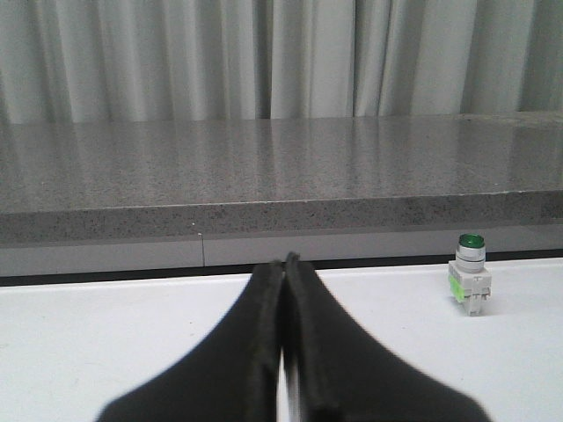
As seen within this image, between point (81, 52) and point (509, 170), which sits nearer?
point (509, 170)

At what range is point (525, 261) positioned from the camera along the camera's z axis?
56.1cm

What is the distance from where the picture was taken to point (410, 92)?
47.07 inches

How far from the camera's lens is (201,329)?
44.0 cm

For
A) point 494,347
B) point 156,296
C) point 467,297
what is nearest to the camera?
point 494,347

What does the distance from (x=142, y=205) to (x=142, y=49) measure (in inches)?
26.76

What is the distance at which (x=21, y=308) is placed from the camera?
0.482 m

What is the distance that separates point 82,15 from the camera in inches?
40.63

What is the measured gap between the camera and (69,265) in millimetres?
533

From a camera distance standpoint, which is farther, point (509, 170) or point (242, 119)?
point (242, 119)

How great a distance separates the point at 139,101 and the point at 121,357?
81.8 cm

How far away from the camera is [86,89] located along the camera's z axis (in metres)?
1.087

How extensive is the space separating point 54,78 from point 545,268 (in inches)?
43.86

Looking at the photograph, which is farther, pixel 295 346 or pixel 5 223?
pixel 5 223

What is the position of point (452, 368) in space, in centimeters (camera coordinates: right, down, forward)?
(14.8, 15.5, 37.9)

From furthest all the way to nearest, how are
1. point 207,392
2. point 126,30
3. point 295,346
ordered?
1. point 126,30
2. point 295,346
3. point 207,392

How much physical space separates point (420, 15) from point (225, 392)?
122.4cm

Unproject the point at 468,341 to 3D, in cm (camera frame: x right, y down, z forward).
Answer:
(17.6, 14.2, 41.2)

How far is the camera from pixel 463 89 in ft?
3.799

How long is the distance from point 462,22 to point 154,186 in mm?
921

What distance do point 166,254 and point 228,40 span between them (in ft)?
2.327

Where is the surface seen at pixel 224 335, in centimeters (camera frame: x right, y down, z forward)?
(-1.1, 2.7, 8.1)

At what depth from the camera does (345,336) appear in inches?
3.09
